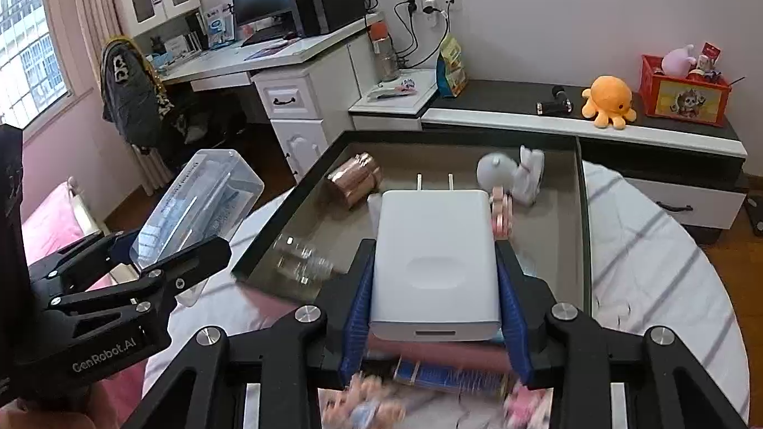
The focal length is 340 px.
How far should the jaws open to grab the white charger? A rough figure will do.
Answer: ~4 centimeters
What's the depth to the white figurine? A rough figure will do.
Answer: ~33 centimeters
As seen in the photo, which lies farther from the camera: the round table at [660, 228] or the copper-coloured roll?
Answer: The copper-coloured roll
